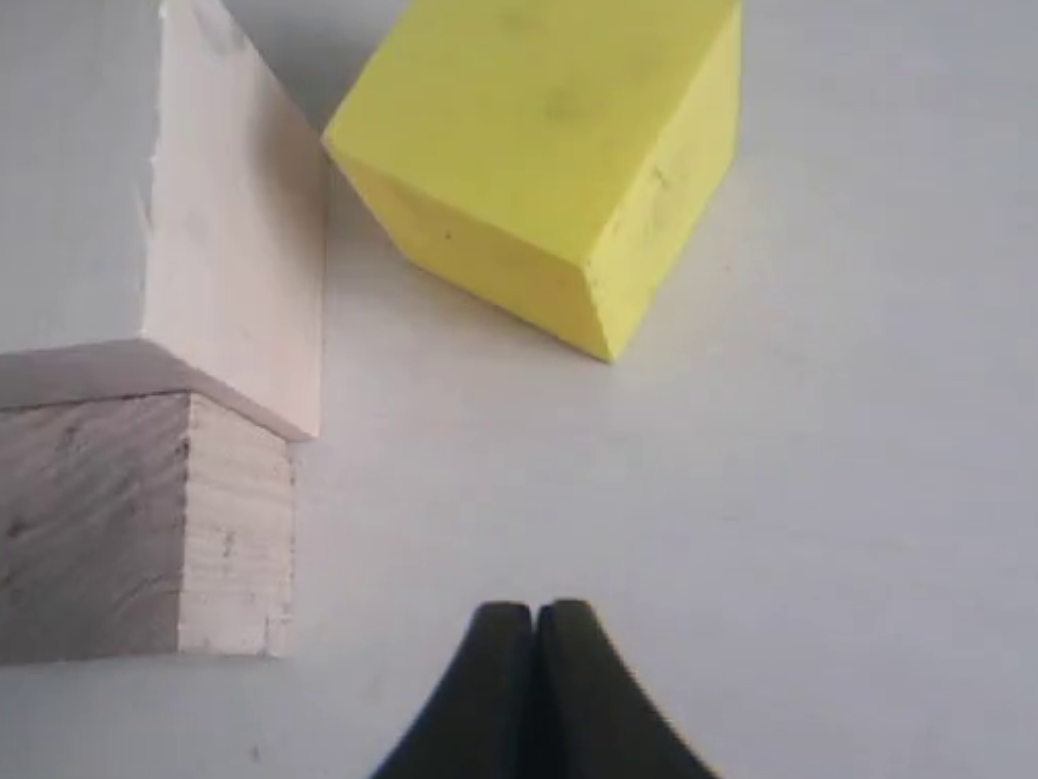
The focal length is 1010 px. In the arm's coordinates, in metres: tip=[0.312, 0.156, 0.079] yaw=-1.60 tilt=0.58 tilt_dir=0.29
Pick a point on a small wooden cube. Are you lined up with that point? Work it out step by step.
Small wooden cube: pixel (126, 527)
Spot straight below the gripper: (615, 642)
Offset right in the image ≈ -0.088 m
Offset up in the image ≈ 0.021 m
Image right, in the arm's axes = (cos(yaw), sin(yaw)) = (cos(-1.60), sin(-1.60)) = (-0.029, -1.000)
Image up, in the arm's axes = (-sin(yaw), cos(yaw)) = (1.000, -0.029)
Move = offset right * image right + offset up * image up = -0.088 * (-0.029, -1.000) + 0.021 * (1.000, -0.029) = (0.024, 0.087) m
Goal = tip + move = (0.312, 0.156) + (0.024, 0.087) = (0.336, 0.243) m
Distance to move = sqrt(0.024^2 + 0.087^2) = 0.090 m
Lined up (within 0.02 m)? 0.090 >= 0.02, so no
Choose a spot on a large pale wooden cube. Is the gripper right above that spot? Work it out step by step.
Large pale wooden cube: pixel (99, 175)
Spot straight below the gripper: (615, 642)
Offset right in the image ≈ -0.084 m
Offset up in the image ≈ 0.082 m
Image right, in the arm's axes = (cos(yaw), sin(yaw)) = (cos(-1.60), sin(-1.60)) = (-0.029, -1.000)
Image up, in the arm's axes = (-sin(yaw), cos(yaw)) = (1.000, -0.029)
Move = offset right * image right + offset up * image up = -0.084 * (-0.029, -1.000) + 0.082 * (1.000, -0.029) = (0.084, 0.082) m
Goal = tip + move = (0.312, 0.156) + (0.084, 0.082) = (0.396, 0.238) m
Distance to move = sqrt(0.084^2 + 0.082^2) = 0.117 m
Lined up (within 0.02 m)? 0.117 >= 0.02, so no
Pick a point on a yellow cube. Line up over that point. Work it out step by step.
Yellow cube: pixel (536, 134)
Spot straight below the gripper: (615, 642)
Offset right in the image ≈ -0.010 m
Offset up in the image ≈ 0.095 m
Image right, in the arm's axes = (cos(yaw), sin(yaw)) = (cos(-1.60), sin(-1.60)) = (-0.029, -1.000)
Image up, in the arm's axes = (-sin(yaw), cos(yaw)) = (1.000, -0.029)
Move = offset right * image right + offset up * image up = -0.010 * (-0.029, -1.000) + 0.095 * (1.000, -0.029) = (0.095, 0.007) m
Goal = tip + move = (0.312, 0.156) + (0.095, 0.007) = (0.407, 0.163) m
Distance to move = sqrt(0.095^2 + 0.007^2) = 0.095 m
Lined up before moving (within 0.02 m)? 0.095 >= 0.02, so no
